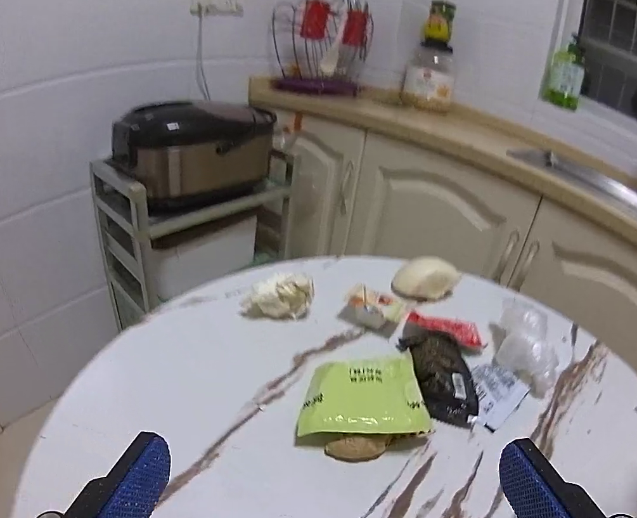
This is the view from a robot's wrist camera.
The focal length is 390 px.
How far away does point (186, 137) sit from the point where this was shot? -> About 78.1 cm from the camera.
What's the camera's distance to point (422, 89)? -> Around 121.8 cm.
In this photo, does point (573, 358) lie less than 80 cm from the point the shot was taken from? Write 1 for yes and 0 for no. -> 1
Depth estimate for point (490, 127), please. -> Depth: 123.0 cm.
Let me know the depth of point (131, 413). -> It's roughly 24.9 cm from the lens.
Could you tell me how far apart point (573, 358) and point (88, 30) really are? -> About 110.7 cm apart.
